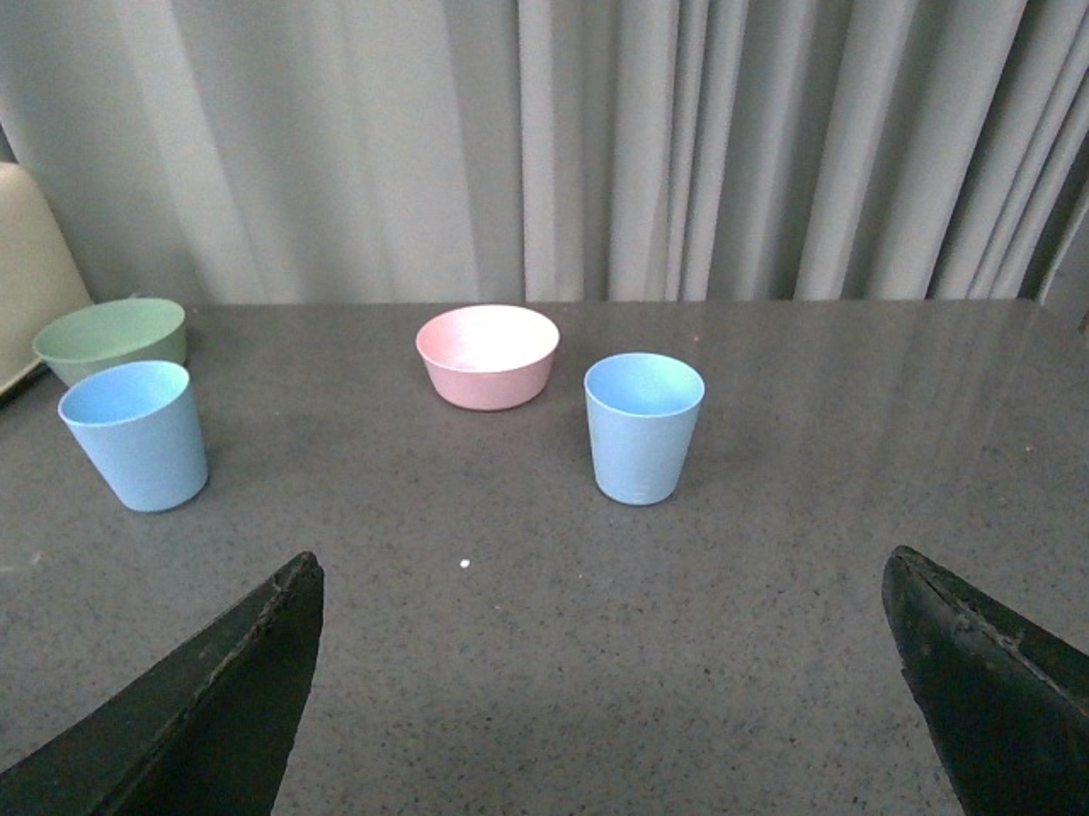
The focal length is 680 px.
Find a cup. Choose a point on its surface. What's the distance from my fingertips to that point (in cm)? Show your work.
Where the fingertips would meet: pixel (598, 568), depth ≈ 10.0 cm
Cup: pixel (644, 398), depth ≈ 47.7 cm
Ahead = object depth - fingertip depth = 47.7 - 10.0 = 37.7 cm
Right of the fingertips ≈ 6.2 cm
Down from the fingertips ≈ -3.5 cm
Distance = √(ahead² + right² + down²) = √(37.7² + 6.2² + (-3.5)²) = 38.4 cm
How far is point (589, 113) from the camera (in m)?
0.635
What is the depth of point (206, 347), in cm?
66.4
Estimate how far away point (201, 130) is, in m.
0.635
